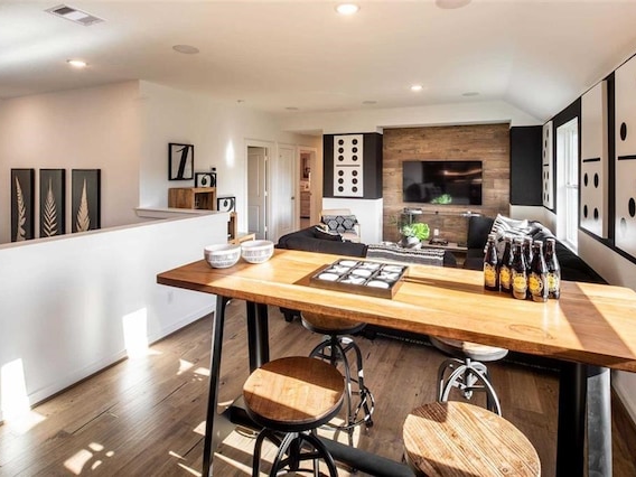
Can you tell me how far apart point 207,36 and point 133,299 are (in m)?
2.30

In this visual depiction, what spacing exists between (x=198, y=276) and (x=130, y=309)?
6.10 feet

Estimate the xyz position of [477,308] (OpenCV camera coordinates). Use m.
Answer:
(0.55, 0.24, 1.31)

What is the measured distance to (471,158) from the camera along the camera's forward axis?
7.08 m

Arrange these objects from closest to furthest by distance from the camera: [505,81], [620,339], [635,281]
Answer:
[620,339], [635,281], [505,81]

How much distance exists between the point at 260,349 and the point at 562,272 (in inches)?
89.5

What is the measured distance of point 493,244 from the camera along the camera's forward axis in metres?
1.52

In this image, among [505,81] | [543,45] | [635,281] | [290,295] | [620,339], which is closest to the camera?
[620,339]

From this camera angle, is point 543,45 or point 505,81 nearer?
point 543,45

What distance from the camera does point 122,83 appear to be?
16.0 ft

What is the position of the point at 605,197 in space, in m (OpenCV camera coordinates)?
(2.11, -0.30, 2.78)

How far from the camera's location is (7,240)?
20.5ft

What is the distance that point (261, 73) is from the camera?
4423 mm

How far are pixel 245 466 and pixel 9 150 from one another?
21.4 ft

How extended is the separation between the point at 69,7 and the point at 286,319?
312cm

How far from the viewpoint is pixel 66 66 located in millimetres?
4234

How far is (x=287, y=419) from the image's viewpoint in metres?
1.31

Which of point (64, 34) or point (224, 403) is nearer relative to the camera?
point (224, 403)

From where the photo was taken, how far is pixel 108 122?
5051mm

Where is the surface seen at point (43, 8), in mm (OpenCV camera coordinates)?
(-1954, -1637, 2773)

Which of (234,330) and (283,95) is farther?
(283,95)

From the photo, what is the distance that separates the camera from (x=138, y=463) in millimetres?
2031

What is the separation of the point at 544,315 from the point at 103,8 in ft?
10.8
